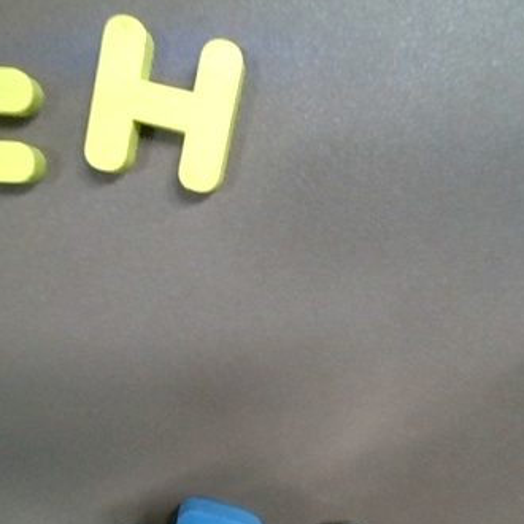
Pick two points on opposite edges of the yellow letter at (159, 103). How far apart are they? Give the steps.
Real span ≈ 3.0 cm
Endpoints: (93, 90), (233, 118)
Span in the image = √((233 − 93)² + (118 − 90)²) = 143 px
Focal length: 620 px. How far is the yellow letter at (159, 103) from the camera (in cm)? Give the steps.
Distance from the camera = focal length × real span ÷ span in the image = 620 × 3.0 ÷ 143 = 13.0 cm
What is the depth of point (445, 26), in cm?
13.7
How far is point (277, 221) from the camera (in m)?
0.144
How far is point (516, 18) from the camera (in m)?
0.137
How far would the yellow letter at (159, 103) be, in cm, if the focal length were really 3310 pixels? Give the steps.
Distance from the camera = focal length × real span ÷ span in the image = 3310 × 3.0 ÷ 143 = 69.4 cm
